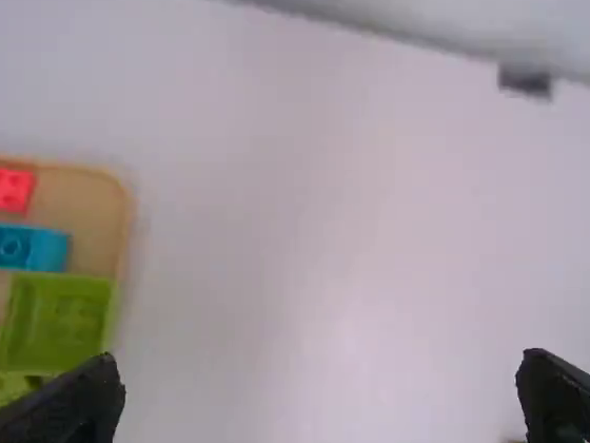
1. For alignment with the wooden tray at pixel (84, 205), what lateral step should the arm take? Tell me briefly.
7.2 inches to the left, roughly.
2. Going 4 inches along the direction the fingers point: short of the wooden tray at pixel (84, 205) still? Write 1 for yes and 0 for no.
1
